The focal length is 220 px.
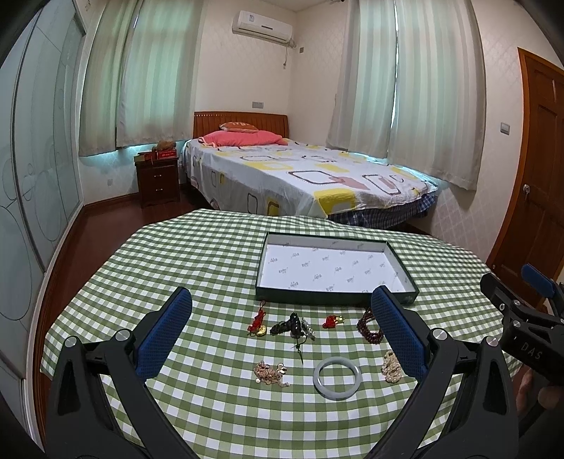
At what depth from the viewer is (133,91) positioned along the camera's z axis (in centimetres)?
152.0

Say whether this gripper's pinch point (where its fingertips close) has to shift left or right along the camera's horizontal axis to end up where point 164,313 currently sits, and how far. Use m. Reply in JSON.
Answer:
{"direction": "left", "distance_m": 0.053}

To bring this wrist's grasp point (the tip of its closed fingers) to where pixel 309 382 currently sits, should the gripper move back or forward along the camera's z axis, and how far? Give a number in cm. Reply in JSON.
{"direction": "forward", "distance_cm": 11.3}

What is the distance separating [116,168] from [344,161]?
235.9 cm

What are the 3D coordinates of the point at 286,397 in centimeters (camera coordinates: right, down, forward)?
(0.6, 22.2, 22.0)

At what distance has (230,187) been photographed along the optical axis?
1.275 meters

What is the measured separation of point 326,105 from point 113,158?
2.554 meters

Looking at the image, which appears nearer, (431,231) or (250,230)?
(250,230)

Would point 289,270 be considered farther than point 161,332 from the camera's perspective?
Yes

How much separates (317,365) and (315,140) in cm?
269.7

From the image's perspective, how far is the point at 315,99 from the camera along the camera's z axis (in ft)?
7.915

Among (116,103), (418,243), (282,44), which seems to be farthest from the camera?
(282,44)

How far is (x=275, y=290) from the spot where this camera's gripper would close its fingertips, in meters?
0.248

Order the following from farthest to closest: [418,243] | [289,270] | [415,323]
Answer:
1. [418,243]
2. [289,270]
3. [415,323]

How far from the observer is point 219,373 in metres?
0.245

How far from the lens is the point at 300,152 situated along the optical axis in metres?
1.849

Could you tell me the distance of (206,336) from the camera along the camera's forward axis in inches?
11.74

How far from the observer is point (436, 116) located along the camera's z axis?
1.265 m

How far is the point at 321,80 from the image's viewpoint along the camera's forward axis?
7.357ft

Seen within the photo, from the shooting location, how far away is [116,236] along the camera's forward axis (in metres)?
1.400

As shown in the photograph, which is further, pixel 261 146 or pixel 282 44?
pixel 282 44

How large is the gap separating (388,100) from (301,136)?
140.4 cm

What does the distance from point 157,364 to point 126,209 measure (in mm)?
2401

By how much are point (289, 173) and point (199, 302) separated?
0.788 meters

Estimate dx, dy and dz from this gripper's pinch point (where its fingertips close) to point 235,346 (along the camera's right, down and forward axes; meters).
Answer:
(-0.070, 0.146, 0.160)

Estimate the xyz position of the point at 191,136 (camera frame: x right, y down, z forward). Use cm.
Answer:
(-102.7, -103.6, 215.9)

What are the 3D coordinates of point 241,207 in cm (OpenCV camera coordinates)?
(-22.3, -11.4, 118.8)
